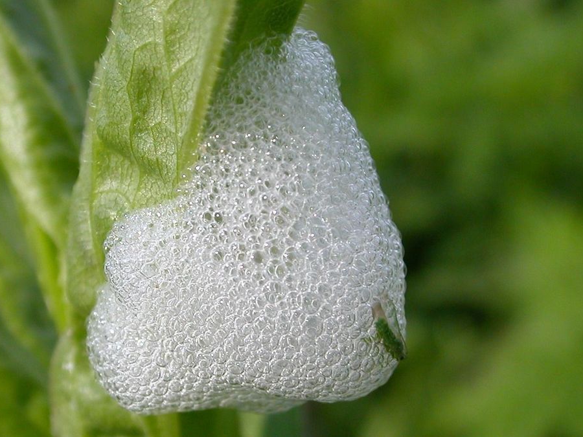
How far does the white foam mass lie from the point of view of this shot?
[1] 532 mm
[2] 58 mm
[3] 122 mm
[4] 255 mm
2
What's the camera's distance to the spot at pixel (137, 88)?
[1] 50 mm
[2] 91 mm
1
I'd like the distance from the camera to the spot at pixel (41, 338).
[1] 19 mm
[2] 30 mm
[3] 47 mm
[4] 74 mm
4
Let me check the distance from the spot at pixel (313, 334) to the white foam mass at pixel (255, 256). [millimeters] A rough figure will do.
5 mm
Let me know the depth of the spot at pixel (225, 364).
[1] 57 mm
[2] 33 mm
1
i need the depth for the spot at pixel (313, 334)
[1] 85 mm
[2] 58 mm
2
